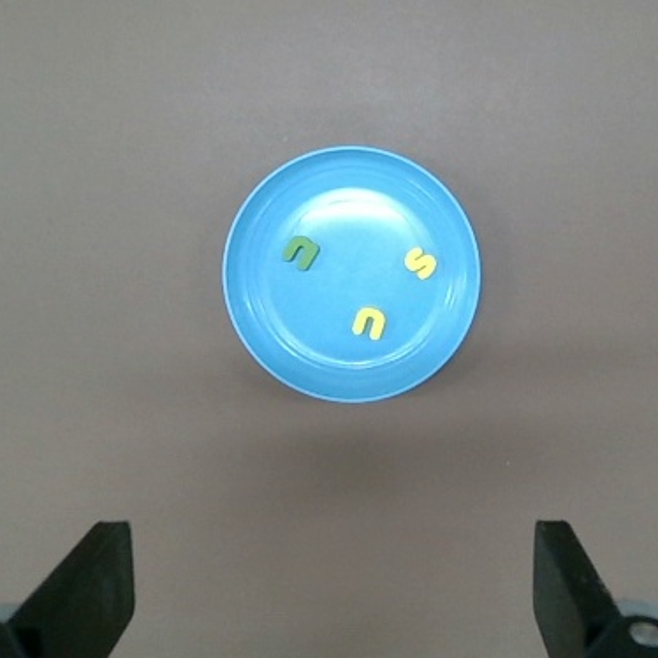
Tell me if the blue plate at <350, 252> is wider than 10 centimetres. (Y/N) Y
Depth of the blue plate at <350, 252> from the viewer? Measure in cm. 54.4 centimetres
